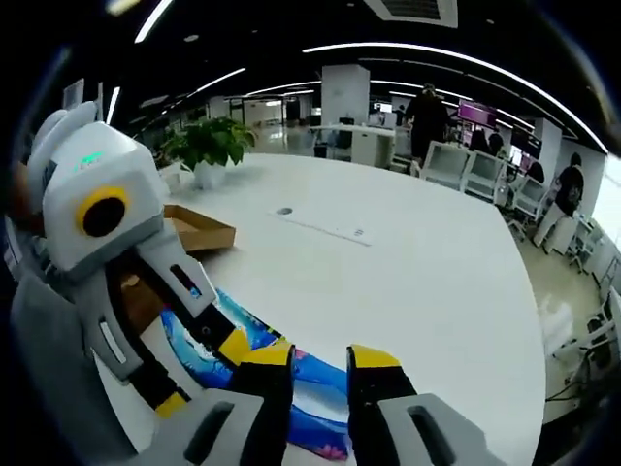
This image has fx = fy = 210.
what is distance of the spot at pixel 471,344 to the camera
Round it.
~23 centimetres

i need the depth for the spot at pixel 408,262
Round it.
~39 centimetres

What's the camera depth reading for the spot at pixel 288,197? Round it.
~62 centimetres

Does the spot at pixel 264,132 lie beyond 1300 centimetres of the camera? Write 1 for yes and 0 for no.
0

Determine whether the spot at pixel 167,129 or the spot at pixel 360,201 is closer to the camera.
the spot at pixel 360,201

